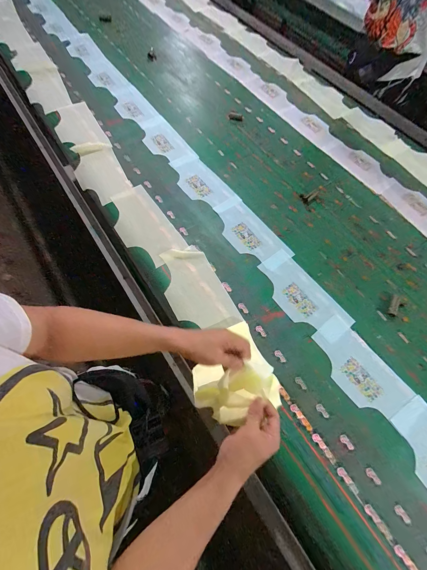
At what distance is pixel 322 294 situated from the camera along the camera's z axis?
697 millimetres

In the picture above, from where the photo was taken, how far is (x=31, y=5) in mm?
1310

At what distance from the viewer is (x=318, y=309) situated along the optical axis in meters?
0.674

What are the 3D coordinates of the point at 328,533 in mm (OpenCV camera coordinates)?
(245, 527, 521)

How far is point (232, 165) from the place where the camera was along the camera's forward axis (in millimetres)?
902

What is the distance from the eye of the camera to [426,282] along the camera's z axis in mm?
719

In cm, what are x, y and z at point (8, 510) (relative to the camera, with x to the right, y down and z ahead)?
(-16.1, 17.7, 19.3)

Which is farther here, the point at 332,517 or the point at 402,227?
the point at 402,227

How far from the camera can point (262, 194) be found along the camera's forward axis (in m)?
0.844

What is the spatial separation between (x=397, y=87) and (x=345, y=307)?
116.4 centimetres

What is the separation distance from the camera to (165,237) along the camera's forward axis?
2.670ft

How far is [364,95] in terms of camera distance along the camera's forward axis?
46.43 inches

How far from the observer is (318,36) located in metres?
1.190

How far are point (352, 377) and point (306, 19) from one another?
5.297ft

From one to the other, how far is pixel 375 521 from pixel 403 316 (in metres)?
0.467

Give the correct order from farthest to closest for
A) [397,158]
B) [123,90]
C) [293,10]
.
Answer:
[293,10] > [123,90] > [397,158]

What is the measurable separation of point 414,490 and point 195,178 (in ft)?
3.267

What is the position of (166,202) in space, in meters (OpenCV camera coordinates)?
(-0.155, -0.270, 0.808)

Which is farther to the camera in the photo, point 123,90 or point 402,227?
point 123,90

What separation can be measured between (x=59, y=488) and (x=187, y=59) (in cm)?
154.9

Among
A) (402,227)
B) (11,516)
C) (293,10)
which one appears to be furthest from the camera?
(293,10)

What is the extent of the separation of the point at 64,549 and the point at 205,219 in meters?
0.732

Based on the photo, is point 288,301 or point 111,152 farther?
point 111,152
